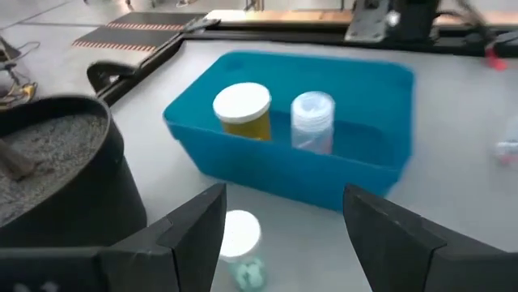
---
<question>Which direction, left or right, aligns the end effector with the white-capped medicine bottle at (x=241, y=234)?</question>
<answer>Left.</answer>
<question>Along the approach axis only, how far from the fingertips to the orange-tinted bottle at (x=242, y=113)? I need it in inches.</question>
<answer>3.9 inches.</answer>
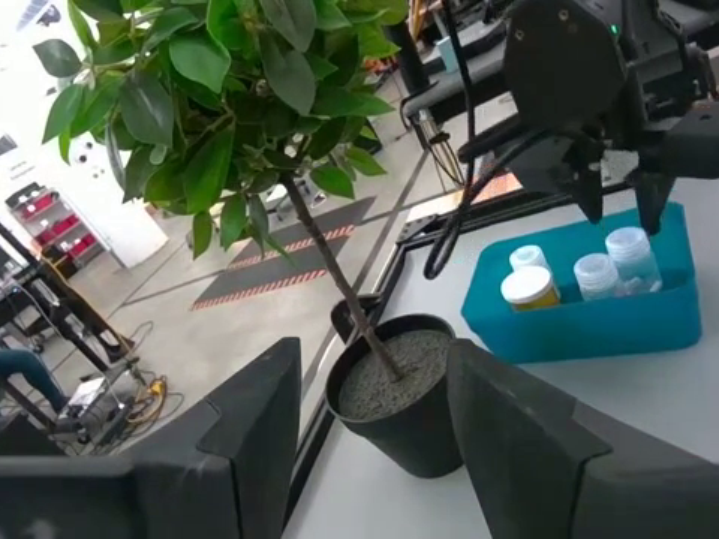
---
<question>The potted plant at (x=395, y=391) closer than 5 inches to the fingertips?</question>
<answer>No.</answer>
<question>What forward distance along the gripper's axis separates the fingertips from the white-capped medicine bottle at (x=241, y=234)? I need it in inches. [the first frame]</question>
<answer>0.6 inches.</answer>
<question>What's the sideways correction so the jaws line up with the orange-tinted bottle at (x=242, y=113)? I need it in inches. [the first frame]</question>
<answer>Left by 1.0 inches.</answer>
